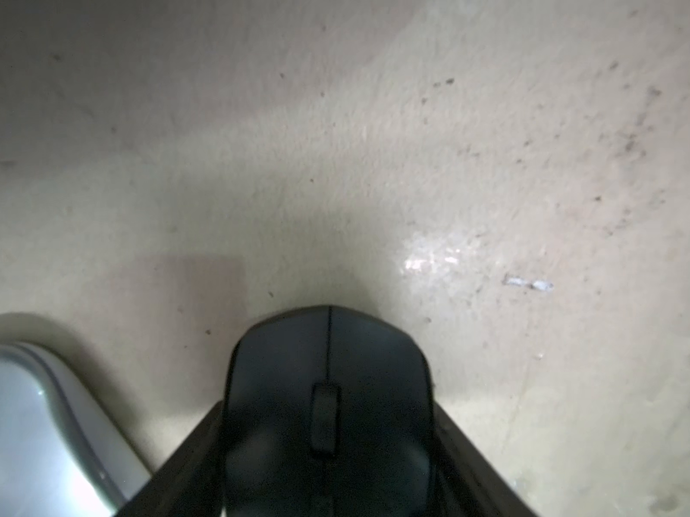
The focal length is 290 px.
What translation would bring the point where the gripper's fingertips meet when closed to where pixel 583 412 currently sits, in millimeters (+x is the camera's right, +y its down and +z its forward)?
(94, 6, 18)

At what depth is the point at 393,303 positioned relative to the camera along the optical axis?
0.089 metres

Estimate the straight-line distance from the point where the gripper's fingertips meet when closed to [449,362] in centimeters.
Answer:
4.3

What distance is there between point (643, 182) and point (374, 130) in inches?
3.03

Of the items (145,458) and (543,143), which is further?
(145,458)

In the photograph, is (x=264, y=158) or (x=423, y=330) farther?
(x=423, y=330)

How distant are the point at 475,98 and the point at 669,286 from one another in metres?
0.089

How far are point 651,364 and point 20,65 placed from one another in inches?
7.89

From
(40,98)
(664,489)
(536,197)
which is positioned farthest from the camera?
(664,489)

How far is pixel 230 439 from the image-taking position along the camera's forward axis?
7.2 centimetres

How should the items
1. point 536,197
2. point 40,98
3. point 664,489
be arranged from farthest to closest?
point 664,489, point 536,197, point 40,98

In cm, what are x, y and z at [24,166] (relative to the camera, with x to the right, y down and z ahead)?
(-7.8, -2.1, 6.5)

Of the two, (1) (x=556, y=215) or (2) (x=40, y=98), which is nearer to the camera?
(2) (x=40, y=98)

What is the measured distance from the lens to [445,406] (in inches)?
4.18

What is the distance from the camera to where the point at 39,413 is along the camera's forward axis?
0.260ft

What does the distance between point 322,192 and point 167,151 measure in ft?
0.127

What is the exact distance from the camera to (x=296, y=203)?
2.96 inches

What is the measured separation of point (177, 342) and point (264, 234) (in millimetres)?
43

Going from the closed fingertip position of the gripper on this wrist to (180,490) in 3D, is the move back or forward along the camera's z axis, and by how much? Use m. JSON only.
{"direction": "back", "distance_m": 0.040}

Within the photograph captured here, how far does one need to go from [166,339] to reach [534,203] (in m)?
0.113

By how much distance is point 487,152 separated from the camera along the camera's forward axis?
7.6 cm

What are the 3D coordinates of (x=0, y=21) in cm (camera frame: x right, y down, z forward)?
(-7.2, -4.7, 5.5)

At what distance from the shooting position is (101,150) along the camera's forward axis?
66 millimetres

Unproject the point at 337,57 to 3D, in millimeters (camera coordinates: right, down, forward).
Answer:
(-2, -43, 65)

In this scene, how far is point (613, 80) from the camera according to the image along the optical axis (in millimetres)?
74

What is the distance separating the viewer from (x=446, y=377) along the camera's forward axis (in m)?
0.102

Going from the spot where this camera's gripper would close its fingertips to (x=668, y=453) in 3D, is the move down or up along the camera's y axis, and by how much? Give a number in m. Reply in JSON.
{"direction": "down", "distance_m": 0.026}
